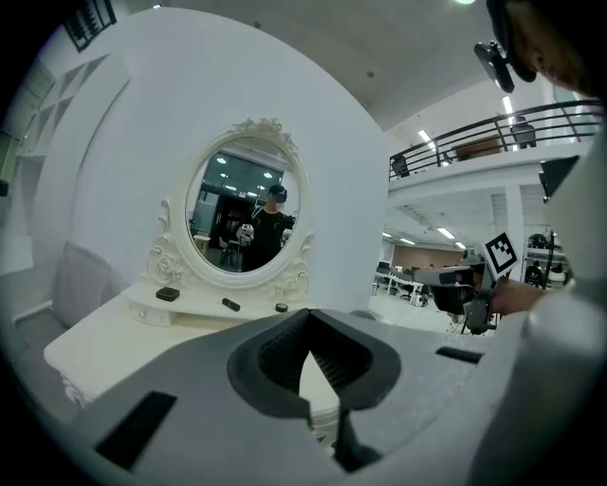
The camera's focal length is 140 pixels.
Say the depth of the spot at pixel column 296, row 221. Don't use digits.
sixty-one centimetres
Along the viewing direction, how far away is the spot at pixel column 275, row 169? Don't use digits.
fifty-seven centimetres
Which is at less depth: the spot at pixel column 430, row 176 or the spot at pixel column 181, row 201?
the spot at pixel column 181, row 201
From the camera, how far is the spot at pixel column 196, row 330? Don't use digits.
thirty-seven centimetres
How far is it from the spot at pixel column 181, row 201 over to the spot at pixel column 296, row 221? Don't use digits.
forty-six centimetres
